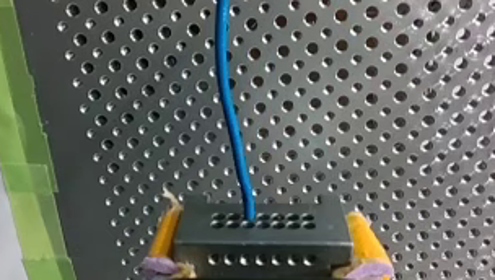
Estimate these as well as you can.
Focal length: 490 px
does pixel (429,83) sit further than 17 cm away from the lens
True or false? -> true
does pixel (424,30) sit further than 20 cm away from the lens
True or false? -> true
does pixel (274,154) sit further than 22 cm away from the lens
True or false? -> true
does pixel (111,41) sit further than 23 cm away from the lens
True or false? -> true
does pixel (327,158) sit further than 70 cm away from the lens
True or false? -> false
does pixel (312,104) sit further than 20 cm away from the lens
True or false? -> true
